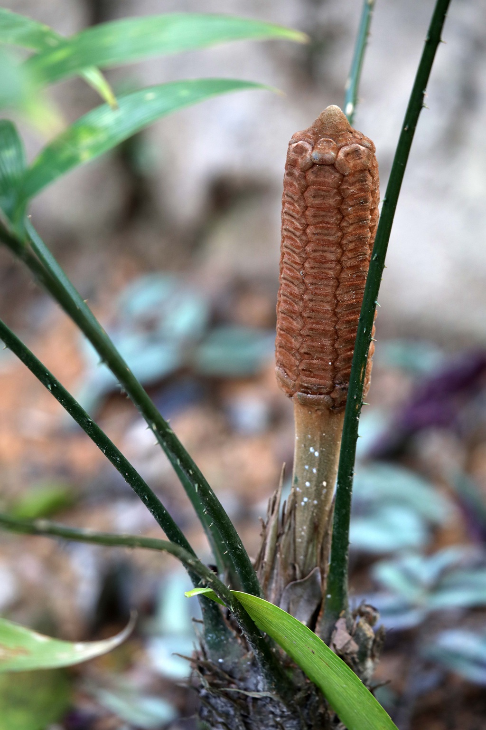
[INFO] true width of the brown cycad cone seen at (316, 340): 3.5 centimetres
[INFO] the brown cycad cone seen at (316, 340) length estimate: 18.9 centimetres
